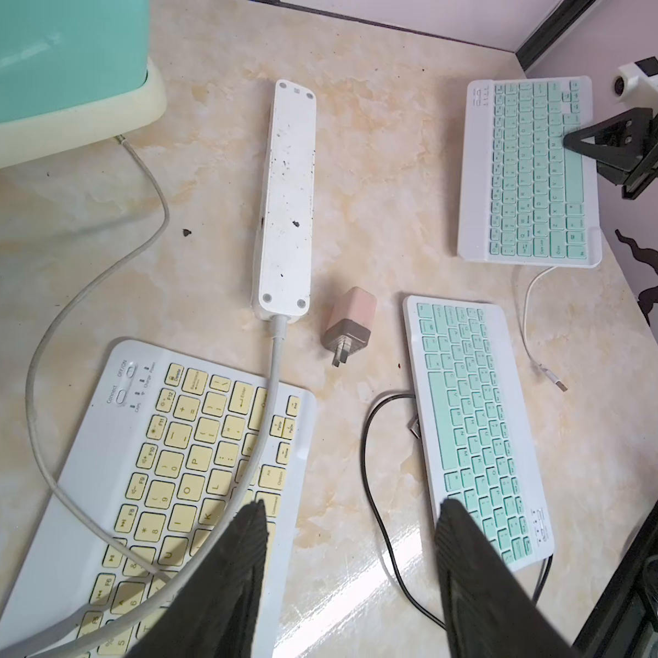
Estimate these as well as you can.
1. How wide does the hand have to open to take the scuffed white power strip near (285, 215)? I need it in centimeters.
The scuffed white power strip near (285, 215): about 4.4 cm.
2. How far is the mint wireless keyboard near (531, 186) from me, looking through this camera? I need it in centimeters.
It's roughly 43.1 cm from the lens.
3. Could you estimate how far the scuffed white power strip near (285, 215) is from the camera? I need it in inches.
Approximately 12.2 in.
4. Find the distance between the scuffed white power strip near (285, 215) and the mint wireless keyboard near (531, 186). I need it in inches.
I'd say 11.8 in.
